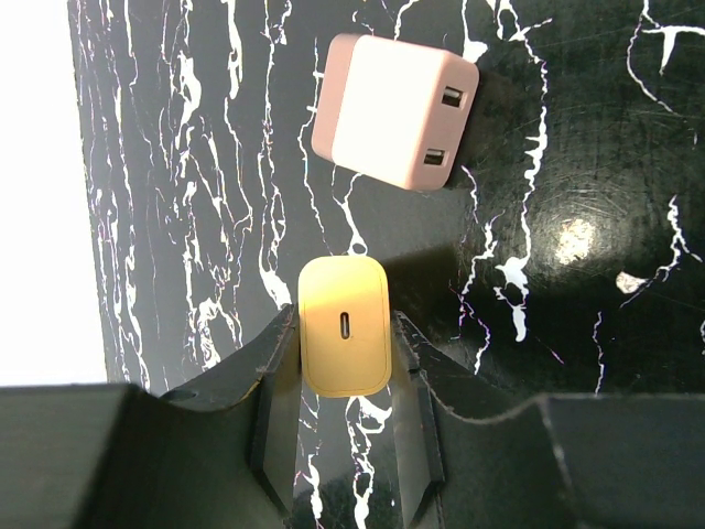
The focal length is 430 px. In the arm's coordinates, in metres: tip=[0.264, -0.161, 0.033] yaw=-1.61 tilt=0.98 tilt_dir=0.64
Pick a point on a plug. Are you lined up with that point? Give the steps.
Plug: at (394, 101)
Spot straight below the gripper: (348, 324)
Gap right in the picture ≈ 0.017 m
Gap up in the picture ≈ 0.072 m
Picture right, in the arm's axes = (cos(yaw), sin(yaw)) = (cos(-1.61), sin(-1.61)) = (-0.039, -0.999)
Picture up, in the arm's axes = (-sin(yaw), cos(yaw)) = (0.999, -0.039)
Move = gap right × picture right + gap up × picture up = 0.017 × (-0.039, -0.999) + 0.072 × (0.999, -0.039) = (0.071, -0.020) m
Target = tip + move = (0.264, -0.161) + (0.071, -0.020) = (0.335, -0.181) m
Length of the move = √(0.071² + (-0.020)²) = 0.074 m
Lined up (within 0.02 m)? 0.074 ≥ 0.02, so no
